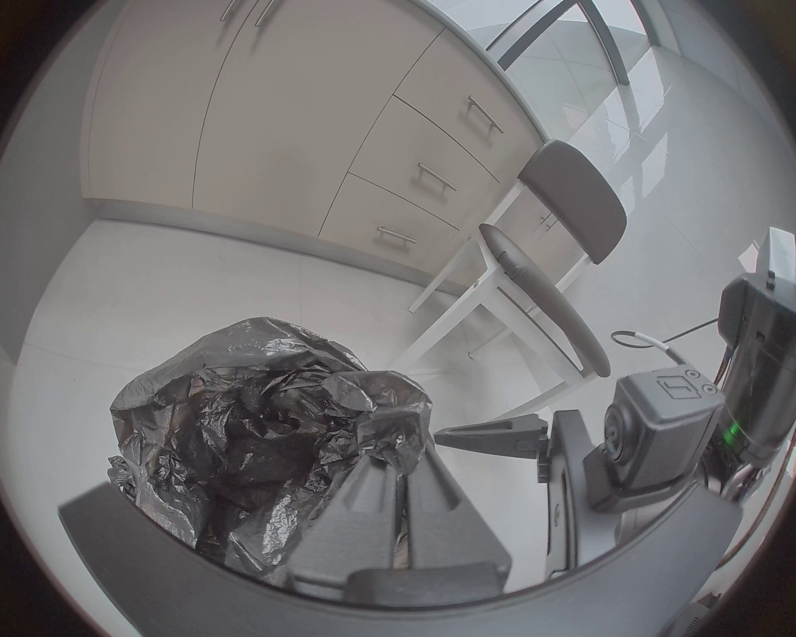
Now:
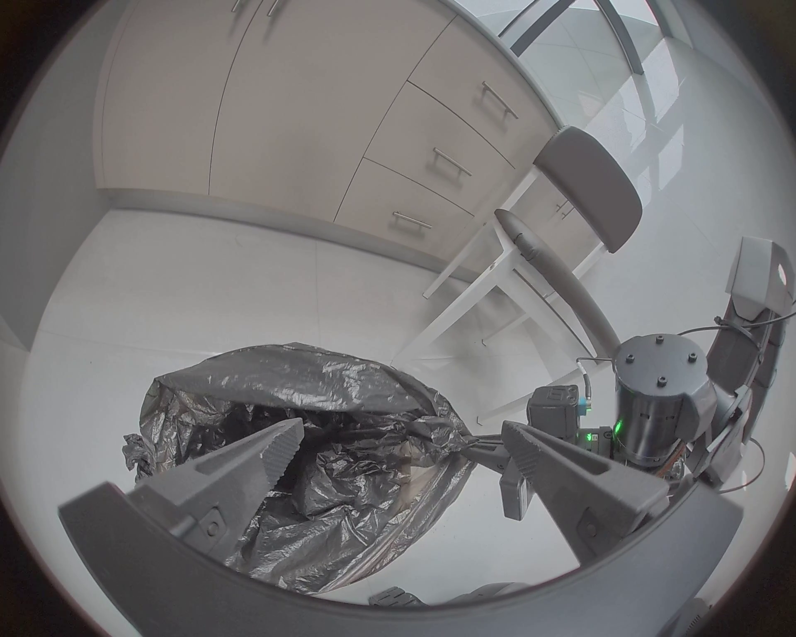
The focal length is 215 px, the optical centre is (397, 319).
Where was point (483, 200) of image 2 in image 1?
[467, 215]
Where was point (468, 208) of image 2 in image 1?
[453, 222]
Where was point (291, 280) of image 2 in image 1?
[275, 296]
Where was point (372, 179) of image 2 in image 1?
[357, 194]
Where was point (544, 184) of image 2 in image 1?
[528, 198]
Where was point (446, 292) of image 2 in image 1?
[432, 305]
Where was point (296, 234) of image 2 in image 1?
[280, 249]
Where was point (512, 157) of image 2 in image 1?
[496, 171]
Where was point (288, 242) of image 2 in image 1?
[273, 256]
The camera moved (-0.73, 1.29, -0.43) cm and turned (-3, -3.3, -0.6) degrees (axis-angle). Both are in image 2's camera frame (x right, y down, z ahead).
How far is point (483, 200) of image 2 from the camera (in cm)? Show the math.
Match in image 1: (467, 215)
Lens distortion: too large to triangulate
Depth by eye ≈ 66.4 cm
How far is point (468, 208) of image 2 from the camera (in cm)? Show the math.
Match in image 1: (453, 222)
Lens distortion: too large to triangulate
Depth by eye ≈ 68.3 cm
